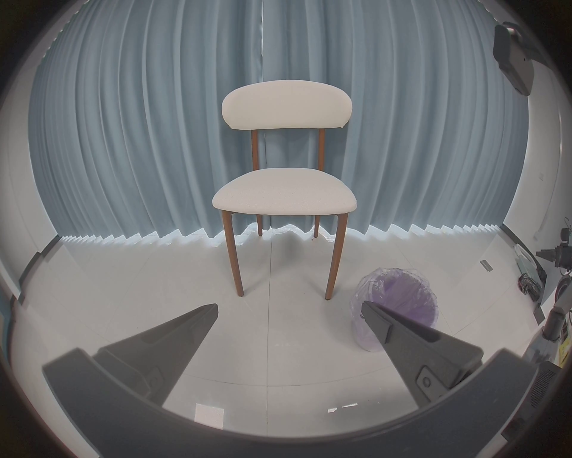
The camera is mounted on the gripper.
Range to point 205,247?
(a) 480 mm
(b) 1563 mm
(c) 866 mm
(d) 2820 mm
(c) 866 mm
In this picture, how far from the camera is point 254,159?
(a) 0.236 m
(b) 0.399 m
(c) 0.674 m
(c) 0.674 m
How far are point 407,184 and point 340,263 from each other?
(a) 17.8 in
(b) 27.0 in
(b) 27.0 in
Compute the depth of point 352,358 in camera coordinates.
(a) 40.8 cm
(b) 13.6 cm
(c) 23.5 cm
(a) 40.8 cm
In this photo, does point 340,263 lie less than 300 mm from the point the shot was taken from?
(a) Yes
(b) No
(b) No
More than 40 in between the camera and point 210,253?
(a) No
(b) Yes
(a) No
